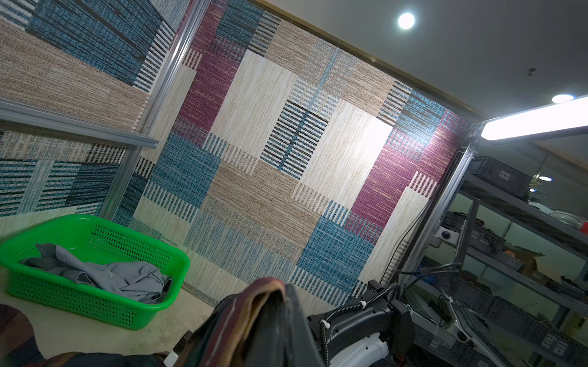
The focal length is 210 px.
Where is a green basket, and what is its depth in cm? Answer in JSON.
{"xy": [101, 242], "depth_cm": 66.5}
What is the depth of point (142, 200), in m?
0.77
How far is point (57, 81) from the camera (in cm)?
46.2
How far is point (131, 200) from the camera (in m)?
0.77
